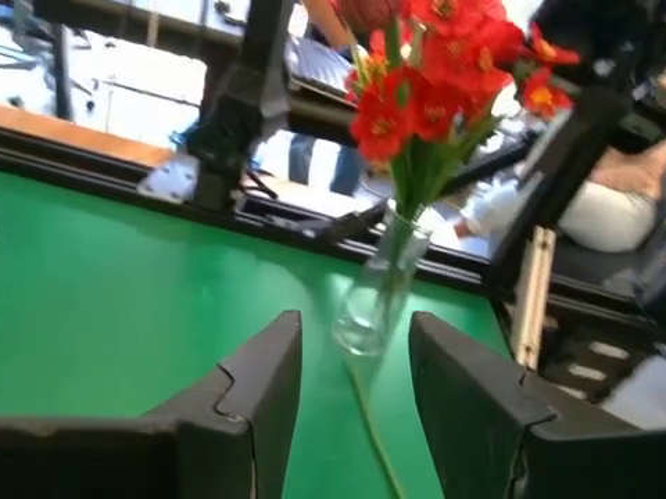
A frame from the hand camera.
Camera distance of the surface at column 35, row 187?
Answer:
47.6 centimetres.
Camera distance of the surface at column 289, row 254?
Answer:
51.6 centimetres.
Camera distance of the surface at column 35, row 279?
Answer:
37.2 centimetres.
